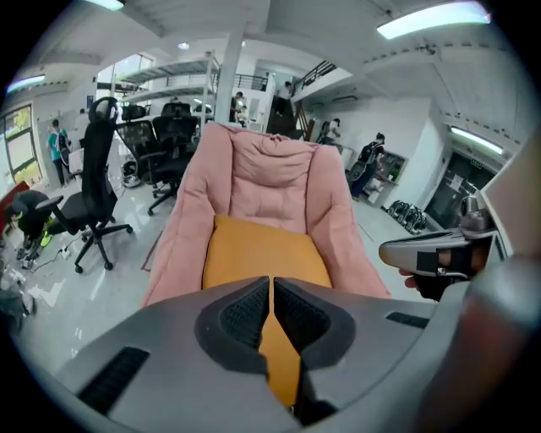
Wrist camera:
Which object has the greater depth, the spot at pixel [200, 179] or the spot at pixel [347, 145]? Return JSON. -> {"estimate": "spot at pixel [347, 145]"}
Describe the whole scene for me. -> A grey gripper with black ridged fingertips fills the bottom of the view, facing a soft pink armchair with an orange-yellow seat. Behind it is a large white room with a shiny floor, black office chairs on the left and several people in the background. Bright strip lights hang overhead, and a hand holding a grey device shows at the right.
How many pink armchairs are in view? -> One
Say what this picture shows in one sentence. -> A wrist or gripper camera view of a pink padded armchair with an orange-yellow seat, in a bright room with office chairs and people behind it.
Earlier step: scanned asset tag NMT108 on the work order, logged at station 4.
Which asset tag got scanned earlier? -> NMT108
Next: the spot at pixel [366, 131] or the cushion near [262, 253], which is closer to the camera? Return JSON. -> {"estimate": "cushion near [262, 253]"}
